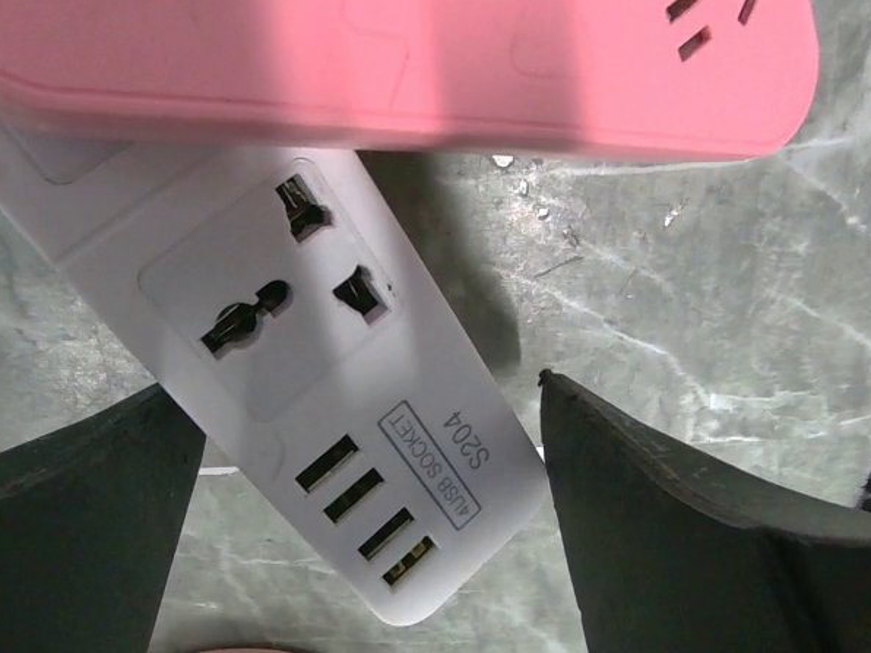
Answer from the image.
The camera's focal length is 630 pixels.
How far does the white power strip at (320, 390) sit from the gripper fingertips (cm)? Roughly is fine. Digits only.
4
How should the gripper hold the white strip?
By its long sides, clear of the sockets.
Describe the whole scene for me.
A white power strip with a universal socket and four USB ports lies diagonally between two dark gripper fingers. A pink power strip crosses over it along the top of the view. The surface underneath is grey with pale, marble-like veins, and a sliver of something reddish shows at the bottom edge.
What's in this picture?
A wrist-camera view of a white power strip between dark gripper fingers, with a pink one overlapping it, on a grey marbled surface.
